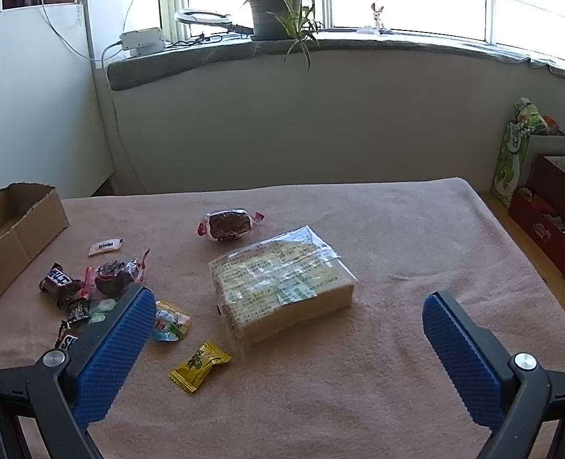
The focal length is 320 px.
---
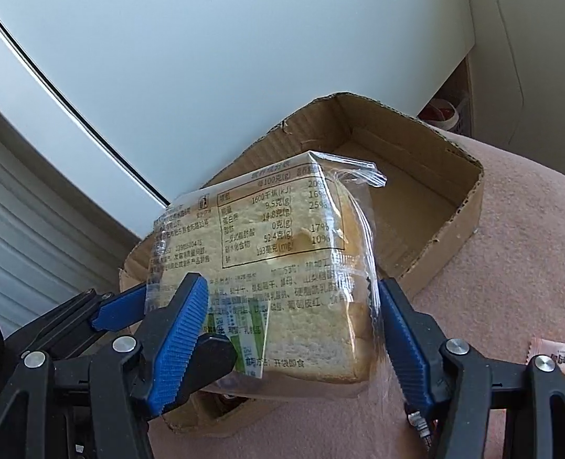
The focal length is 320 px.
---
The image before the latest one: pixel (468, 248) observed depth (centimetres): 32
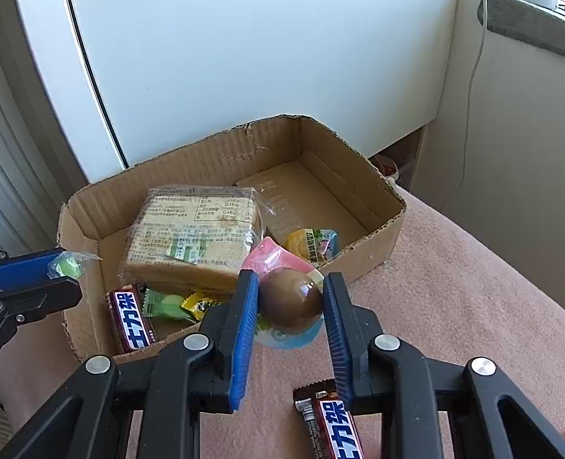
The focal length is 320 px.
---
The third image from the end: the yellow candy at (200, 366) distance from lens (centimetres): 23
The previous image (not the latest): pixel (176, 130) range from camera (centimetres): 26
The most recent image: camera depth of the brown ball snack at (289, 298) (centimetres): 12
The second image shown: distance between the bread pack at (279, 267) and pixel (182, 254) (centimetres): 5
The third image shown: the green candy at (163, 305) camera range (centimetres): 23
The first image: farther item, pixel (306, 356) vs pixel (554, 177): pixel (554, 177)
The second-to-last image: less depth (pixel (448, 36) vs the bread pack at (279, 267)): bread pack at (279, 267)
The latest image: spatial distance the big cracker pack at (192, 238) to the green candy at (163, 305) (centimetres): 6
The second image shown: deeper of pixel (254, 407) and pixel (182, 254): pixel (254, 407)
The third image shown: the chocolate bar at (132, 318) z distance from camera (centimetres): 22
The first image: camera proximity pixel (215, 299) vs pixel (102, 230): pixel (215, 299)
